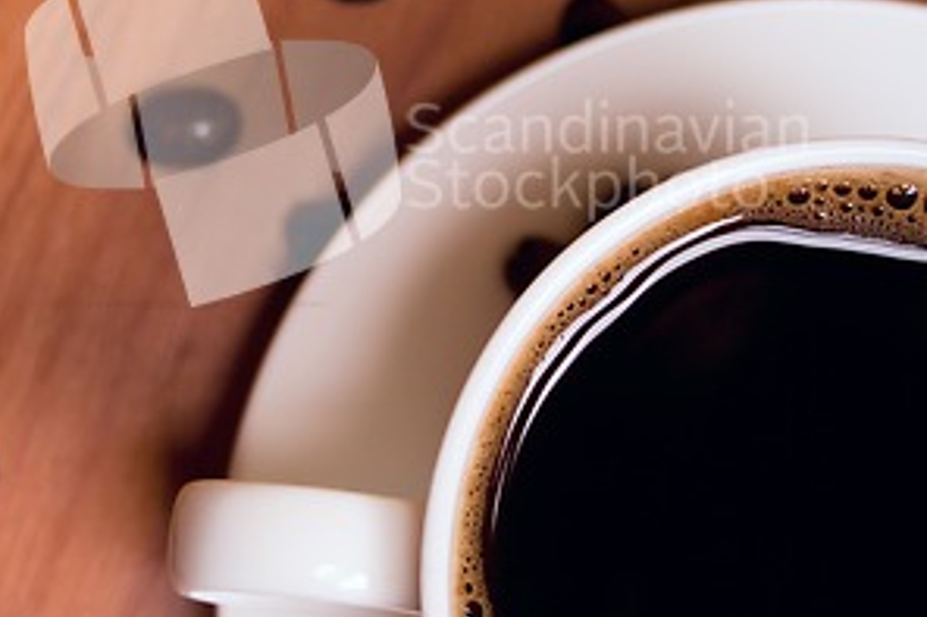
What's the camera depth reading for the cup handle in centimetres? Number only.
25.7
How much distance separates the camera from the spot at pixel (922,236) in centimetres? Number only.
28.4
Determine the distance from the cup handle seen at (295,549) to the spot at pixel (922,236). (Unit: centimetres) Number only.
7.3
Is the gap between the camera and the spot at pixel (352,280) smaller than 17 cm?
no
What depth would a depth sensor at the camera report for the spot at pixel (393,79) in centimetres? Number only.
32.7
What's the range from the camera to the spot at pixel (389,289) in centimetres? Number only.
30.6
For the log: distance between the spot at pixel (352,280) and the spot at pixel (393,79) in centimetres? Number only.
3.1
